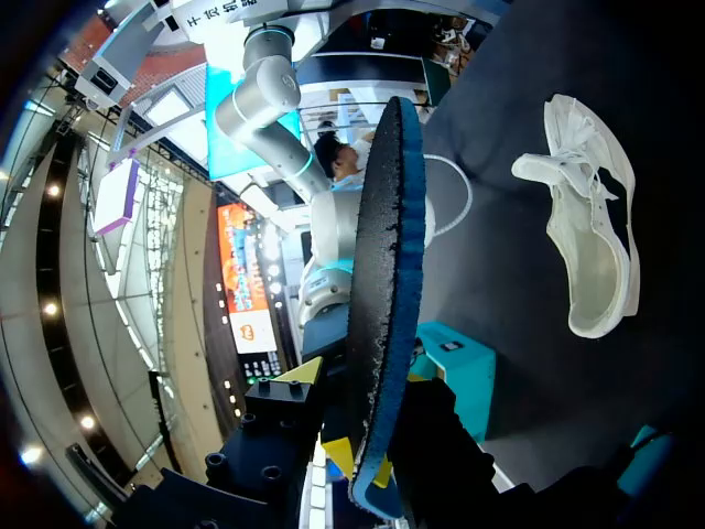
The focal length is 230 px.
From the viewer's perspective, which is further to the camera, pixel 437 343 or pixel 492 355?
pixel 437 343

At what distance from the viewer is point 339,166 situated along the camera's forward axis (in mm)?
1159

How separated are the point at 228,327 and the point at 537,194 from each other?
7.32 metres

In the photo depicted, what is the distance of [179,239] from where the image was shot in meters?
4.49

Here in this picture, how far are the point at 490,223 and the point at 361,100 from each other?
2080mm

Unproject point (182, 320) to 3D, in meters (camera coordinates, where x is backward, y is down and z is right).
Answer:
(-4.451, 1.202, -4.032)

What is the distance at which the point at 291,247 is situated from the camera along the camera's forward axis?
6.71 meters

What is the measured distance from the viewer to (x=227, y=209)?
591.6cm

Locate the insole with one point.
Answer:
(380,287)

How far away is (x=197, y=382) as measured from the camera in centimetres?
441.8

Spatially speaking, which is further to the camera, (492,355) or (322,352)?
(492,355)

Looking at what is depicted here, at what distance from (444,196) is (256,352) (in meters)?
7.19

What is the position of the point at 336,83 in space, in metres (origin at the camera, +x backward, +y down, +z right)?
(-1.483, -1.558, -0.115)

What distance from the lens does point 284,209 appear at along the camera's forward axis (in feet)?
20.21

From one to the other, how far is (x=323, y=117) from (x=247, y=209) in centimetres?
392.6

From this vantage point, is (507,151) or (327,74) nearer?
(507,151)

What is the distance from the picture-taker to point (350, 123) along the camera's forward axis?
2.33 m

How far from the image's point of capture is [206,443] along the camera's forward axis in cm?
387.2
